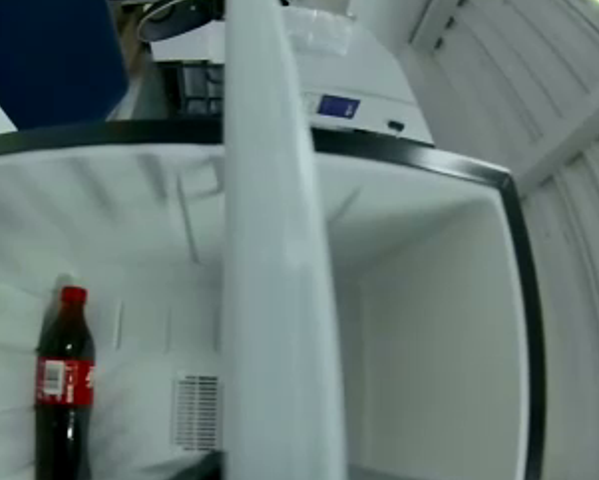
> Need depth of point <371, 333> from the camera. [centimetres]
37.6 cm
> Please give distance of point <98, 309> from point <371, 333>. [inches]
13.6 in
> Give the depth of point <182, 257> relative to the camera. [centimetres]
32.1 cm
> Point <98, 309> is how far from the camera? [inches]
11.8 in
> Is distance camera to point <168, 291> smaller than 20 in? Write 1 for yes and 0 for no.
1
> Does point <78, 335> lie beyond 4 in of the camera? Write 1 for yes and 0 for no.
1
